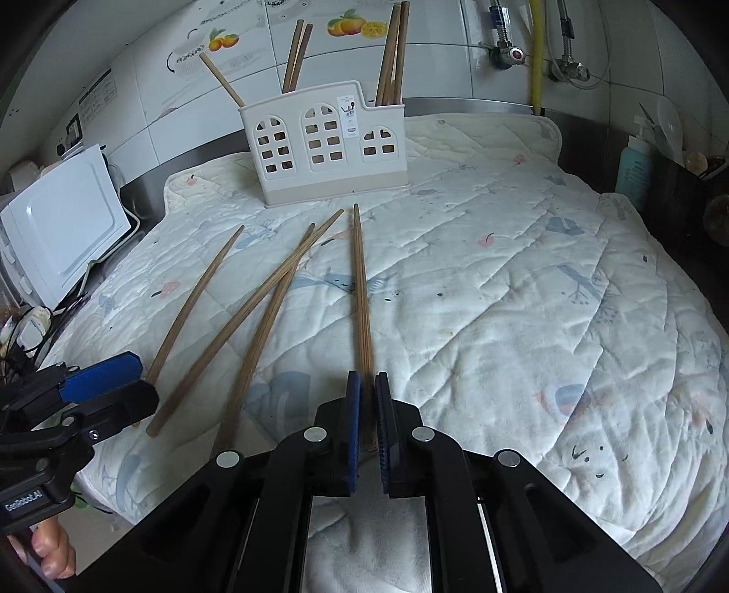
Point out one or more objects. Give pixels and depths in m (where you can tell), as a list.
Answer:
- white appliance (64, 224)
- holder (328, 146): 0.283 m

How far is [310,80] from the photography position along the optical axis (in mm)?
356

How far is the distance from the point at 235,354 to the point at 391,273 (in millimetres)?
115

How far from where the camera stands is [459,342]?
0.14 metres

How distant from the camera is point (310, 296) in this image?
18.5 centimetres

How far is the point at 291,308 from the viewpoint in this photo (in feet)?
0.59

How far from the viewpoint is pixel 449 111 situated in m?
0.36

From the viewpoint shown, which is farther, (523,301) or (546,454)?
(523,301)

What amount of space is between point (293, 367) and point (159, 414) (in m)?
0.09

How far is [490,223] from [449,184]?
0.12m

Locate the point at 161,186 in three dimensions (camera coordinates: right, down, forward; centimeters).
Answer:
(-46.2, -28.2, 47.0)

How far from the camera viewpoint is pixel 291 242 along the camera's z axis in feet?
0.82

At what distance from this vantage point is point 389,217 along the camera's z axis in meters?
0.26

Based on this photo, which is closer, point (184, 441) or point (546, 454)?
point (546, 454)

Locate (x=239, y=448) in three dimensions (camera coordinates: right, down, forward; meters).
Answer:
(-0.058, 0.064, 0.111)

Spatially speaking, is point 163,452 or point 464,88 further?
point 464,88

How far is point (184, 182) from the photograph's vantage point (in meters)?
0.44

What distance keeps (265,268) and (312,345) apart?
0.10 meters
